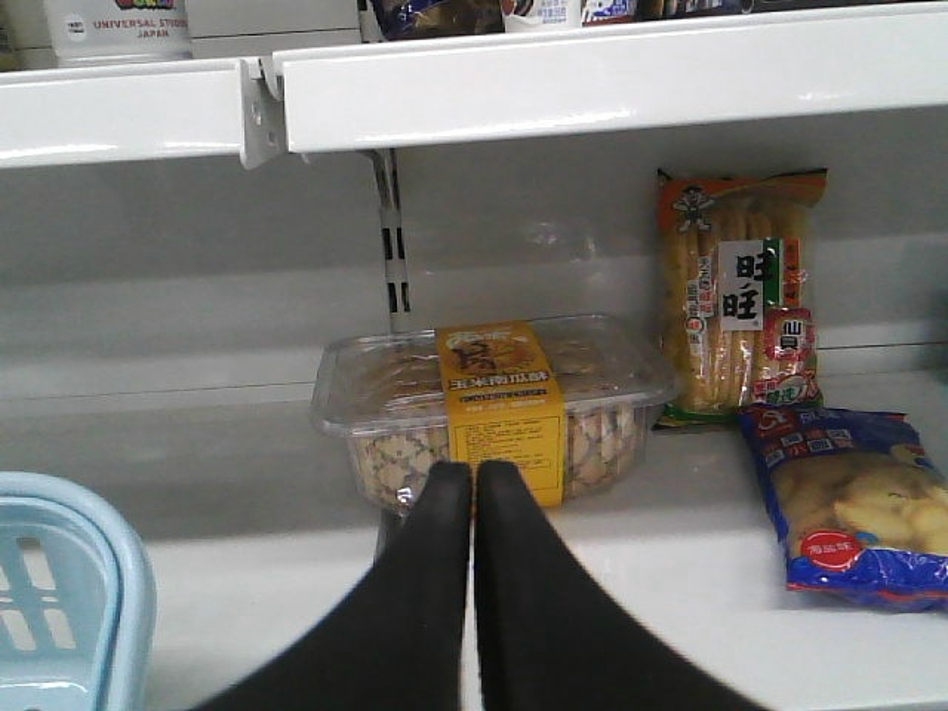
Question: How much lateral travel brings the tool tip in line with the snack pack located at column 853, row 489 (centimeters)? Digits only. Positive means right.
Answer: +22

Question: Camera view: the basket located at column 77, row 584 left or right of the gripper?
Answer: left

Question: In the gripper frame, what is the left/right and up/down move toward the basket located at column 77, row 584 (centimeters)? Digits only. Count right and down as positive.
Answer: [-16, +13]

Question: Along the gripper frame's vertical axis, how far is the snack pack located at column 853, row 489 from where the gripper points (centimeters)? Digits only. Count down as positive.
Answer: +17

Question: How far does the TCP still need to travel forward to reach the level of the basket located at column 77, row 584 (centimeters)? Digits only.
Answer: 14

